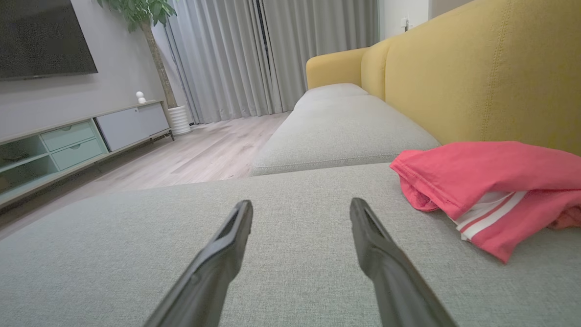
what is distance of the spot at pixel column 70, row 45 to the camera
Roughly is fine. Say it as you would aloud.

two hundred eighteen centimetres

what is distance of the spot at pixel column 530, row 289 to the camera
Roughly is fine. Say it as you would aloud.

seventeen centimetres

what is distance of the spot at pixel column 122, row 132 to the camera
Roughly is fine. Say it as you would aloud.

two hundred thirty-two centimetres

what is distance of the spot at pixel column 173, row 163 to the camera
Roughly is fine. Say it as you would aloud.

two hundred eleven centimetres

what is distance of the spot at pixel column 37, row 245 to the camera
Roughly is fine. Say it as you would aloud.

thirty-seven centimetres

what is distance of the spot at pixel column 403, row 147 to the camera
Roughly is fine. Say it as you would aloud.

sixty-one centimetres

